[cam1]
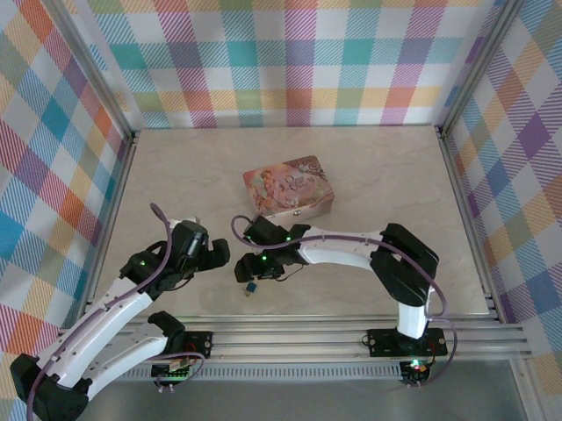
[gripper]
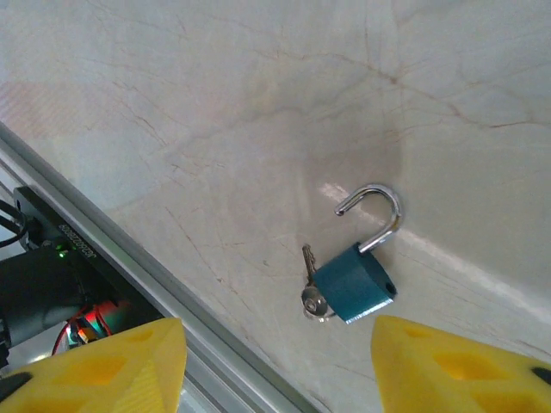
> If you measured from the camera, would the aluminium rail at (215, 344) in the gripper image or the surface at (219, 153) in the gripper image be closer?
the surface at (219, 153) in the gripper image
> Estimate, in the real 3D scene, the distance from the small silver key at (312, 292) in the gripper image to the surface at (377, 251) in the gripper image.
about 3.5 centimetres
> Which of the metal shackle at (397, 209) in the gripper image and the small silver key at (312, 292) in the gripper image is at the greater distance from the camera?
the small silver key
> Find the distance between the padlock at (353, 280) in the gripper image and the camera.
about 12.7 centimetres
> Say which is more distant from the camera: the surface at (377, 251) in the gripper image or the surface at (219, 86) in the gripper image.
the surface at (219, 86) in the gripper image
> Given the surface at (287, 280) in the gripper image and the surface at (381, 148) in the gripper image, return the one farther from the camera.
the surface at (287, 280) in the gripper image
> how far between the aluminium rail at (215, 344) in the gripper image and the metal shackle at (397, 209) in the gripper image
about 14.4 centimetres
